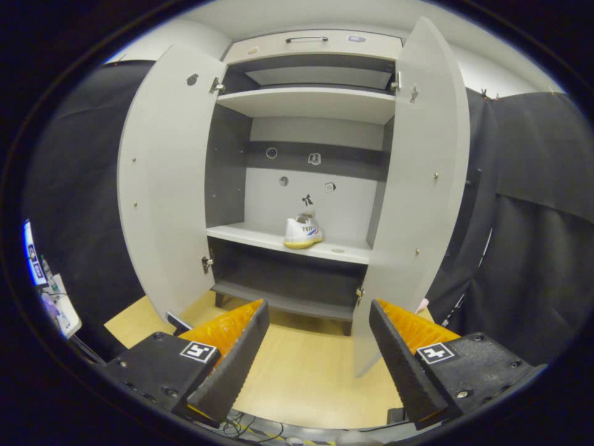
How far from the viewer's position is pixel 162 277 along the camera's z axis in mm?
374

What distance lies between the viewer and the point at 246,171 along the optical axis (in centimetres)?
75.0

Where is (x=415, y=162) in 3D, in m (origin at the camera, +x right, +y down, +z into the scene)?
(0.169, -0.102, 0.238)

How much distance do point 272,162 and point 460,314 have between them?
1.538 m

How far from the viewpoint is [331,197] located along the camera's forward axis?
70.3 cm

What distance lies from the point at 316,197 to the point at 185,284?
54.3cm

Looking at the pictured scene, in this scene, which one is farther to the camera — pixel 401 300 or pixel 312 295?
pixel 312 295

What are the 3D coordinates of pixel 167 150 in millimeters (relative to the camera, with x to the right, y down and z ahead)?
(-289, -181, 341)

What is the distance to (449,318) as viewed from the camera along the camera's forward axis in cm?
94.4

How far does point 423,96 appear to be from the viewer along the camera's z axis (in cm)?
18.6

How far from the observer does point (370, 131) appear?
0.597 m

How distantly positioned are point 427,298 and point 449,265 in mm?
284

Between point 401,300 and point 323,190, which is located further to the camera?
point 323,190

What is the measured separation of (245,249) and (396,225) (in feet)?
2.124

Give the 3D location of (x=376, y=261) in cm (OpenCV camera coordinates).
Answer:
(16.8, 9.4, 39.0)

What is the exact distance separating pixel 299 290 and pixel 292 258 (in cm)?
20.2

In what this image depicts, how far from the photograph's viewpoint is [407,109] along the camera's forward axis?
0.265 meters

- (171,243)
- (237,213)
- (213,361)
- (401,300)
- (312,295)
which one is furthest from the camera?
(237,213)

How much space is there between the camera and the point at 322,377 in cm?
36.5

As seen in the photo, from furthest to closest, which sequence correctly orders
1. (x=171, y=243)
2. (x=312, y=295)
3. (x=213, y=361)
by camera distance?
(x=312, y=295) → (x=171, y=243) → (x=213, y=361)

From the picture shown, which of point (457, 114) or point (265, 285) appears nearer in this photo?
point (457, 114)

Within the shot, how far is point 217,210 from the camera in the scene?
23.87 inches

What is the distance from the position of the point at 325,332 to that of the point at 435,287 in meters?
0.844
